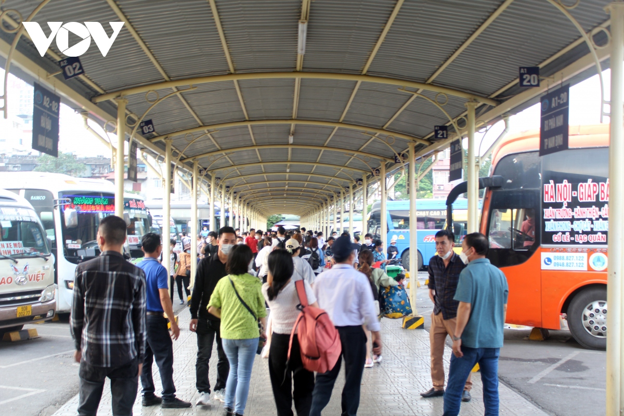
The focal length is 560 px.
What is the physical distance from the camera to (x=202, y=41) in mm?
6781

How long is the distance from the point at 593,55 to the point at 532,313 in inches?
191

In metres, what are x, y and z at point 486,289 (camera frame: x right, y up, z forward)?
(1.39, -0.65, 4.48)

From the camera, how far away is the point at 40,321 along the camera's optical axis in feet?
31.0

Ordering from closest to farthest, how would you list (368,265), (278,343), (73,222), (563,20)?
(278,343) < (563,20) < (368,265) < (73,222)

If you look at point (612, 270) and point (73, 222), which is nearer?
point (612, 270)

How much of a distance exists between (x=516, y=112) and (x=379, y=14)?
11.8 ft

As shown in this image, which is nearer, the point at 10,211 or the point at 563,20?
the point at 563,20

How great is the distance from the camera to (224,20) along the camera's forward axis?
629cm

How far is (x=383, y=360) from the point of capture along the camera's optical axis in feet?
25.2

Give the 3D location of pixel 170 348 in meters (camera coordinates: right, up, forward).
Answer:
(-1.38, -1.38, 5.50)

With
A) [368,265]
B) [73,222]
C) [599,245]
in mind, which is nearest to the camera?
[368,265]

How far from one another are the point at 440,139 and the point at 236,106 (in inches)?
154

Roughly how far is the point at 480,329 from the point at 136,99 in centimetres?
660

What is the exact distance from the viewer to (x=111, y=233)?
143 inches

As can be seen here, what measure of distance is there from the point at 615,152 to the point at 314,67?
432 cm

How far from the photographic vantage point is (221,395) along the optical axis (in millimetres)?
5684

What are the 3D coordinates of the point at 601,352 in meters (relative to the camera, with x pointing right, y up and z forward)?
(4.44, -2.21, 8.62)

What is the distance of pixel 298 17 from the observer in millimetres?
6277

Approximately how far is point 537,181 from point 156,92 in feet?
20.7

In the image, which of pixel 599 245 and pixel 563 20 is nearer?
pixel 563 20

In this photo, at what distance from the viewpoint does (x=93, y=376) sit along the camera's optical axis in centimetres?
351

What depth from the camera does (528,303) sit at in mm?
8914
